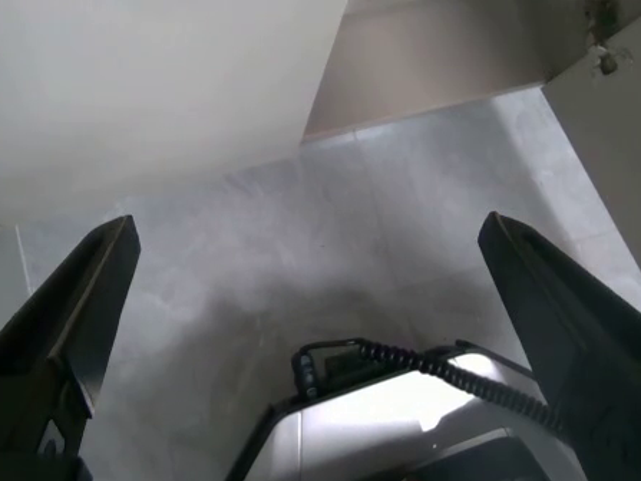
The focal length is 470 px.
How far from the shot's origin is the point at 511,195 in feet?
2.658

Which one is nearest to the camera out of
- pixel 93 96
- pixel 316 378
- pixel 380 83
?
pixel 93 96

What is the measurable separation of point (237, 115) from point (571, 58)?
47.8 cm

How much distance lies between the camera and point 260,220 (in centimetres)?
73.3

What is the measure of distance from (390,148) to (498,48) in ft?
0.679

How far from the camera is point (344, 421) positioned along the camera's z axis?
51.7cm

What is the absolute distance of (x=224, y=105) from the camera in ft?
1.415

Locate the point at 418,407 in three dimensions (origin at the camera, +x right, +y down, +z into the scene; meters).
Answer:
(0.106, 0.183, 0.515)

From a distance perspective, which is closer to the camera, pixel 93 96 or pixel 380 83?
pixel 93 96

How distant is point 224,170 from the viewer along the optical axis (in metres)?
0.645

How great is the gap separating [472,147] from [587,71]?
205 mm

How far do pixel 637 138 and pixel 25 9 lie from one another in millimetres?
665

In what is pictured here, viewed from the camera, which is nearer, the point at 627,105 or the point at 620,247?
the point at 627,105

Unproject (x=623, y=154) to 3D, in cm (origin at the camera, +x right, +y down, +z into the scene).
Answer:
(39.1, -11.1, 63.9)

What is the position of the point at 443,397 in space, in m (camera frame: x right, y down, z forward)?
(0.132, 0.169, 0.509)

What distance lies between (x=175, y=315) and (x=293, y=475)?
299mm

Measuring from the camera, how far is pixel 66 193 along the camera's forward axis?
0.529 m

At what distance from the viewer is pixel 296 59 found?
385 mm

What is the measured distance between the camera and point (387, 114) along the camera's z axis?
66.4 cm

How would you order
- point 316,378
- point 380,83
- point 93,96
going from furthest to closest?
point 380,83 > point 316,378 > point 93,96

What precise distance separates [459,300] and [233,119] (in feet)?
1.621

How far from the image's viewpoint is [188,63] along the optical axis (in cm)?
33.5

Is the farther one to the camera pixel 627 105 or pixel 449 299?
pixel 449 299
